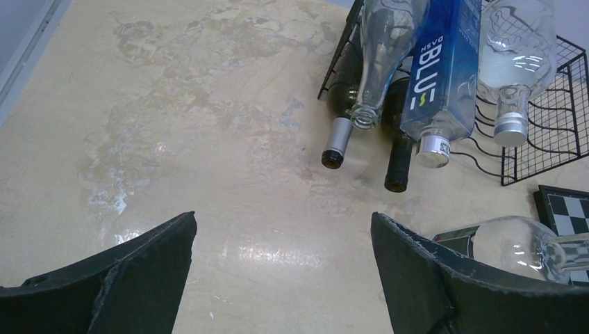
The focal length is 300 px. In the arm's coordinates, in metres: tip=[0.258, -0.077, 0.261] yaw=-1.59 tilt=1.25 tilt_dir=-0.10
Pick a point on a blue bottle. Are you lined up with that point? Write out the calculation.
Blue bottle: pixel (438, 110)
Spot straight below the gripper: (241, 265)
Gap right in the picture ≈ 0.176 m
Gap up in the picture ≈ 0.142 m
Picture right, in the arm's axes = (cos(yaw), sin(yaw)) = (cos(-1.59), sin(-1.59)) = (-0.019, -1.000)
Picture up, in the arm's axes = (-sin(yaw), cos(yaw)) = (1.000, -0.019)
Move = gap right × picture right + gap up × picture up = 0.176 × (-0.019, -1.000) + 0.142 × (1.000, -0.019) = (0.139, -0.179) m
Goal = tip + move = (0.258, -0.077) + (0.139, -0.179) = (0.397, -0.256) m
Length of the move = √(0.139² + (-0.179)²) = 0.227 m
Lined up (within 0.02 m)? 0.227 ≥ 0.02, so no
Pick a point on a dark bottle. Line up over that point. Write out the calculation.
Dark bottle: pixel (342, 93)
Spot straight below the gripper: (241, 265)
Gap right in the picture ≈ 0.116 m
Gap up in the picture ≈ 0.227 m
Picture right, in the arm's axes = (cos(yaw), sin(yaw)) = (cos(-1.59), sin(-1.59)) = (-0.019, -1.000)
Picture up, in the arm's axes = (-sin(yaw), cos(yaw)) = (1.000, -0.019)
Move = gap right × picture right + gap up × picture up = 0.116 × (-0.019, -1.000) + 0.227 × (1.000, -0.019) = (0.225, -0.120) m
Goal = tip + move = (0.258, -0.077) + (0.225, -0.120) = (0.483, -0.197) m
Length of the move = √(0.225² + (-0.120)²) = 0.255 m
Lined up before the move (within 0.02 m)? 0.255 ≥ 0.02, so no
